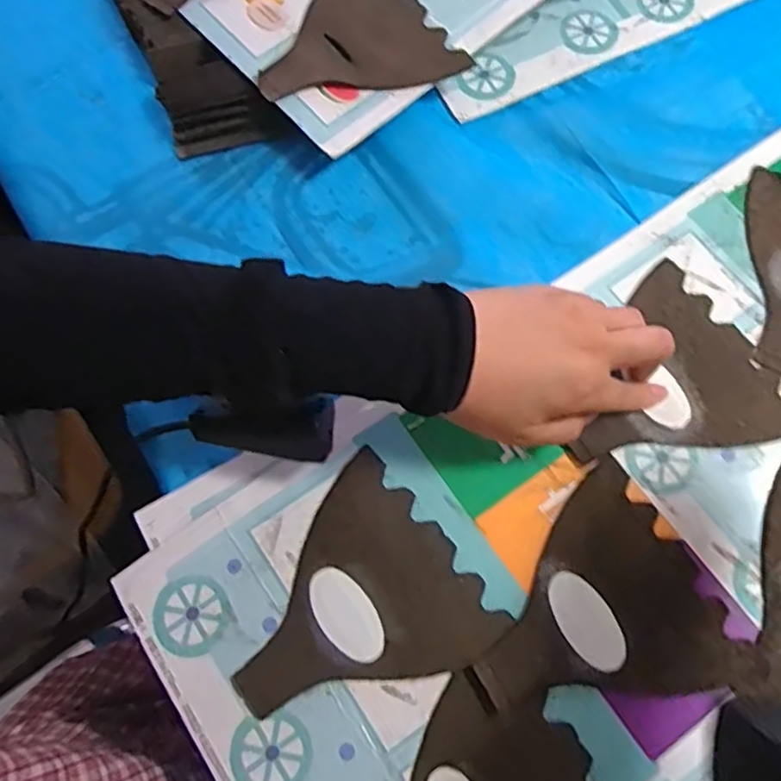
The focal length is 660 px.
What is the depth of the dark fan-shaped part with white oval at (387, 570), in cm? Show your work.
Edges: (244, 700), (444, 531)
True size ≈ 13.6 cm
Size in the image = √((444 - 244)² + (700 - 531)²) = 262 px
Distance = focal length × true size / size in the image = 660 × 13.6 / 262 = 34.3 cm
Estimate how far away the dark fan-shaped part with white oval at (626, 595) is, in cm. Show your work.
Edges: (464, 670), (780, 670)
True size ≈ 16.4 cm
Size in the image = 780 - 464 = 316 px
Distance = focal length × true size / size in the image = 660 × 16.4 / 316 = 34.3 cm
